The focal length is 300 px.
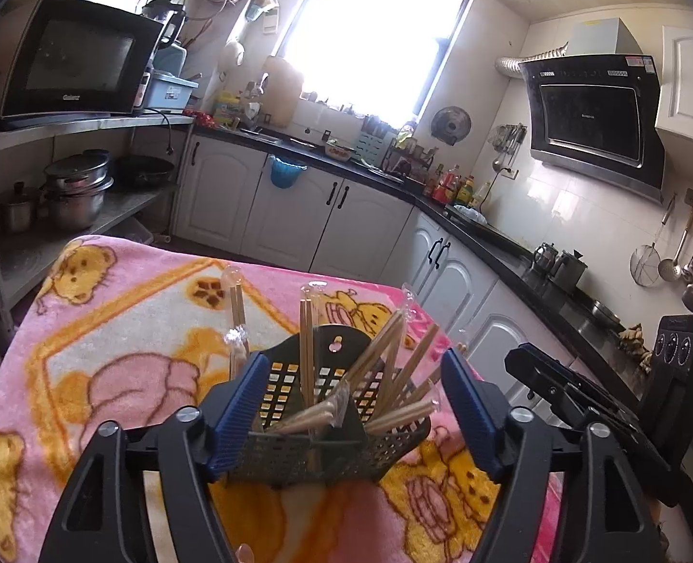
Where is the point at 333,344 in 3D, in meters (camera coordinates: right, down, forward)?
(-0.011, 0.055, 0.258)

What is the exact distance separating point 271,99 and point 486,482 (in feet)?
6.742

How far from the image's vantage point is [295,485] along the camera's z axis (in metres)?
0.246

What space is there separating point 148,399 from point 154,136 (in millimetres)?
1512

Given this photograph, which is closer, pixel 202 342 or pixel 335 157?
pixel 202 342

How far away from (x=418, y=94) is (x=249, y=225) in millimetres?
1536

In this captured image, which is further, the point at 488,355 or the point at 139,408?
the point at 488,355

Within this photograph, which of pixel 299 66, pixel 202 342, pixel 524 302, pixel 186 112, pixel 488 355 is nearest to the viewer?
pixel 202 342

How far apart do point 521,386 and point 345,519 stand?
24.85 inches

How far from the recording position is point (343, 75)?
1.714 m

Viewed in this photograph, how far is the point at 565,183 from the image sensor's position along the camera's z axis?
1174 millimetres

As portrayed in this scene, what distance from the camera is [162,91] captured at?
2.737 ft

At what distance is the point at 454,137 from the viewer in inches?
73.53

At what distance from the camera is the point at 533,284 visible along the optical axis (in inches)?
29.49

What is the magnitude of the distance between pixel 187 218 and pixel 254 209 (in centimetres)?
39.1

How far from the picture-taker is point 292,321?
0.490 m

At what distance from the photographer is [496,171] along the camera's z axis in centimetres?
172.9

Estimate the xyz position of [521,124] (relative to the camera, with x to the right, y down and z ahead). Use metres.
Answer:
(1.178, -1.068, 1.547)

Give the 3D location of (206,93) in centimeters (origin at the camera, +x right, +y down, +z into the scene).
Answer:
(-82.4, -110.5, 134.8)

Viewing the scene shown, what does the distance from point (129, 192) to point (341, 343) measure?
48.94 inches

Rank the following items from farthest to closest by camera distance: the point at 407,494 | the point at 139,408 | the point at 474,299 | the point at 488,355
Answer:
the point at 474,299 > the point at 488,355 > the point at 407,494 > the point at 139,408

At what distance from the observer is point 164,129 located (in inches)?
46.45

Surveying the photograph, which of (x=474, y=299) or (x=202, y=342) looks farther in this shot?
(x=474, y=299)
